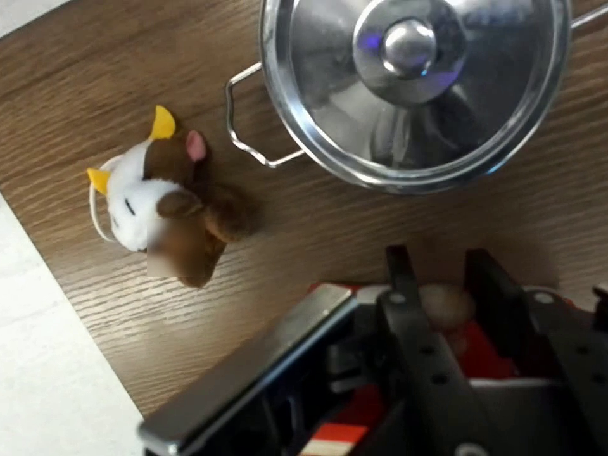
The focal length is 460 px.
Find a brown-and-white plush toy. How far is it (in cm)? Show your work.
Pixel: (179, 214)
Opposite edges: (116, 157), (225, 245)
Span in the image = √((225 − 116)² + (245 − 157)²) = 140 px
Physical span ≈ 5.7 cm
Distance = focal length × physical span / span in the image = 460 × 5.7 / 140 = 18.7 cm
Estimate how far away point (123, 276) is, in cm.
24.3
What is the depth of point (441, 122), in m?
0.17
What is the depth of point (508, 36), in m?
0.16
